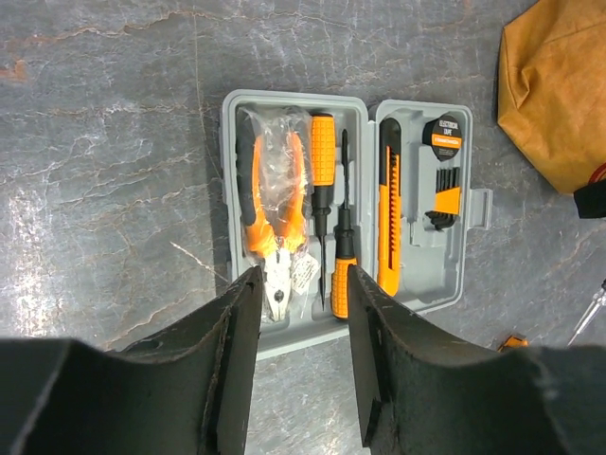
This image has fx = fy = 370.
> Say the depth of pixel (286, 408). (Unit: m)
0.337
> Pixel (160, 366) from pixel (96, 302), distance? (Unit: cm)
24.1
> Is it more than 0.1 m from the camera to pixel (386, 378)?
no
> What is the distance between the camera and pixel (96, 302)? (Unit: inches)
9.8
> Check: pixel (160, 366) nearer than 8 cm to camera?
yes
